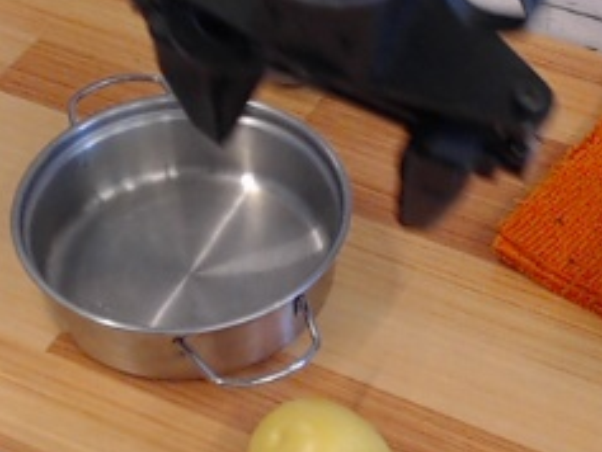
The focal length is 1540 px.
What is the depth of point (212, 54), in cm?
35.1
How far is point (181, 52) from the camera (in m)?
0.348
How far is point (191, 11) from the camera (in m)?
0.347
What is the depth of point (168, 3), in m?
0.349
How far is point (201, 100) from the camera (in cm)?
36.8
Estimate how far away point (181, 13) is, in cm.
34.9
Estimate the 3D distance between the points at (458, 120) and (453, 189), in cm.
1.9
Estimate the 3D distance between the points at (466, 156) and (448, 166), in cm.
0.5
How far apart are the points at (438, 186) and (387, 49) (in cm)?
4.0
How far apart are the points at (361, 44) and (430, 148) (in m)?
0.038
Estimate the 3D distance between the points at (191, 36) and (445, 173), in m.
0.065
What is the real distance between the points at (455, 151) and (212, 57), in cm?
6.1
